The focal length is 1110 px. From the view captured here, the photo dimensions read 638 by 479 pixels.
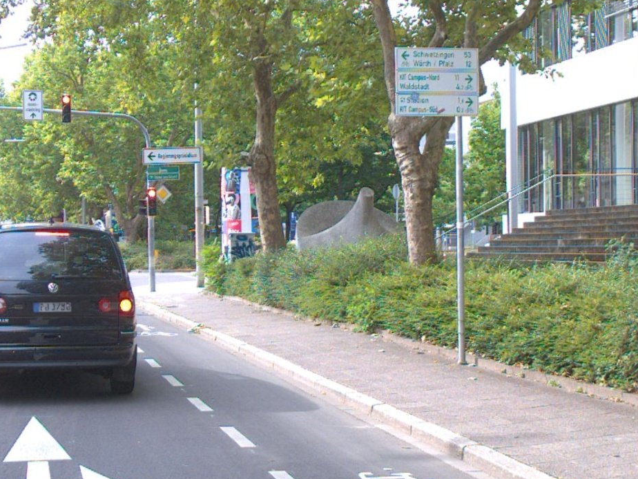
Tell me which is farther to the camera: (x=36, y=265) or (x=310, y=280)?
(x=310, y=280)

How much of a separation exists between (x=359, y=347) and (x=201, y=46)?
13705mm

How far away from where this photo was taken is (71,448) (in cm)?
839

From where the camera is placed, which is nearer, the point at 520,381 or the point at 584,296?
the point at 520,381

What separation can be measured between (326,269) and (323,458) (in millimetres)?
11396

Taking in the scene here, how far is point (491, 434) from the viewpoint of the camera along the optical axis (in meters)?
8.73

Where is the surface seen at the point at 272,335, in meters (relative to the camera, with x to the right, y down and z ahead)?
(-0.74, 1.45, 17.67)

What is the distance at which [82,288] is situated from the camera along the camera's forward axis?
10.7m

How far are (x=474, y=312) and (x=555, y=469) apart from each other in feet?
20.6

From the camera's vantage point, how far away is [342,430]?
942 centimetres

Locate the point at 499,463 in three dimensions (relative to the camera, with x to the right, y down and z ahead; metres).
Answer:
(1.27, 1.50, 7.87)

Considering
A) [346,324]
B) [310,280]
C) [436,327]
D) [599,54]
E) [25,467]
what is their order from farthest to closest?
[599,54]
[310,280]
[346,324]
[436,327]
[25,467]

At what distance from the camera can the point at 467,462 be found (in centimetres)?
817

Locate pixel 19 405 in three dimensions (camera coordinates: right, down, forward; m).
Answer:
(-2.93, 1.55, 10.83)

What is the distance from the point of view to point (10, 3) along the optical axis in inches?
1094

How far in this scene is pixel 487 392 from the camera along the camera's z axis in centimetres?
1073

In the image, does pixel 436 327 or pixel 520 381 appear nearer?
pixel 520 381

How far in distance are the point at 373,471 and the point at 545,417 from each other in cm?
219

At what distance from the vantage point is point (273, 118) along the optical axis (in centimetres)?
2643

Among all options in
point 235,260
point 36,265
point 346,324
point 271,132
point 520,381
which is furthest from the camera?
point 235,260

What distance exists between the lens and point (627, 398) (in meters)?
9.95

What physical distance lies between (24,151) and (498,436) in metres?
69.7

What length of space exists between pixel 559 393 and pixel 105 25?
2387 centimetres
